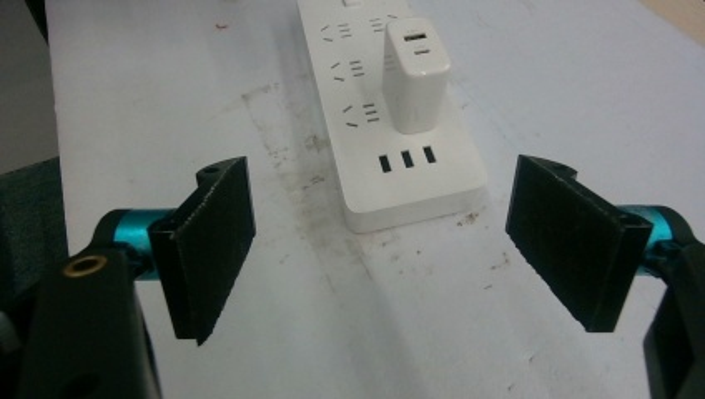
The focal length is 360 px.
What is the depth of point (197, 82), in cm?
29.4
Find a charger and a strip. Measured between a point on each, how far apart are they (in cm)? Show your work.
Charger: pixel (416, 78), depth ≈ 18.7 cm
Strip: pixel (391, 125), depth ≈ 22.8 cm
Gap in the image plane ≈ 1.8 cm
Depth gap = 22.8 - 18.7 = 4.1 cm
Total distance = sqrt(gap in the image plane^2 + depth gap^2) = sqrt(1.8^2 + 4.1^2) = 4.5 cm
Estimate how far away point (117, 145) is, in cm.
26.7
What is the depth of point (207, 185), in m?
0.092
